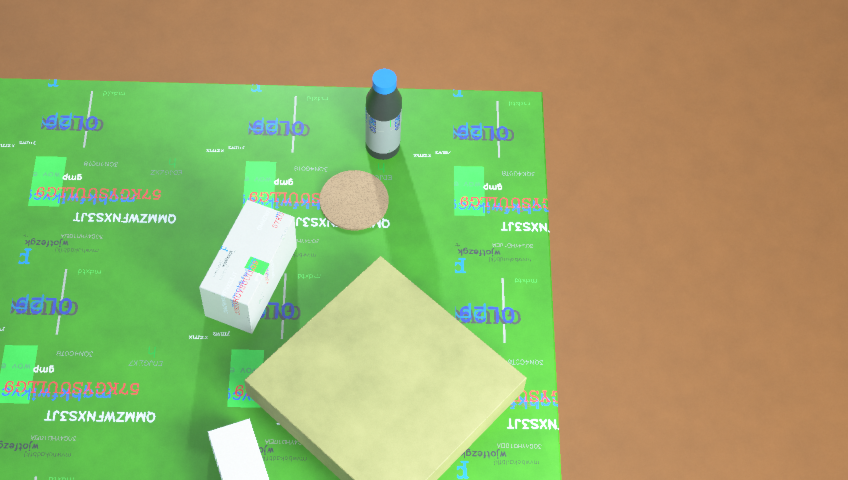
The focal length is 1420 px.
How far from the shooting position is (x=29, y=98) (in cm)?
190.6

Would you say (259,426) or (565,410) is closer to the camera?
(259,426)

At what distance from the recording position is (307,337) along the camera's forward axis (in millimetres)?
1699

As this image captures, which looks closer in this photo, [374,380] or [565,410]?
[374,380]

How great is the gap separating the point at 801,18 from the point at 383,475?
1.890 meters

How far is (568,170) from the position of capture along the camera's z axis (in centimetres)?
289.0

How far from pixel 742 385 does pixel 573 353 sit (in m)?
0.321

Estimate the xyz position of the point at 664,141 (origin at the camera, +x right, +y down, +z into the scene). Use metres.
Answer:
(0.497, -0.203, 2.936)

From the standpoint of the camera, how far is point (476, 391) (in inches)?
65.86

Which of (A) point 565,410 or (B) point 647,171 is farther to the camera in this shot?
(B) point 647,171

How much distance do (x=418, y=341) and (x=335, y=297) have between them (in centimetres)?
11.6

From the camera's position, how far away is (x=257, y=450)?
1630 millimetres

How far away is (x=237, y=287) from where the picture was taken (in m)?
1.689

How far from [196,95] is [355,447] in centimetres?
56.8

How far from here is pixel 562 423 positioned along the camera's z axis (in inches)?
102.83

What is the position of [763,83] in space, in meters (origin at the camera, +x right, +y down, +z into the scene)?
(0.721, -0.332, 3.021)

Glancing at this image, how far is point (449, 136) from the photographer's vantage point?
1.902m
